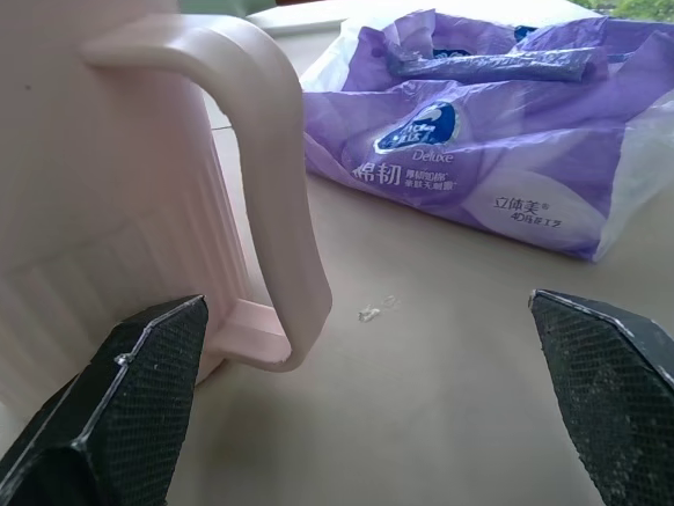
the purple packet near x=503, y=143 depth estimate (centimetres) ... 15
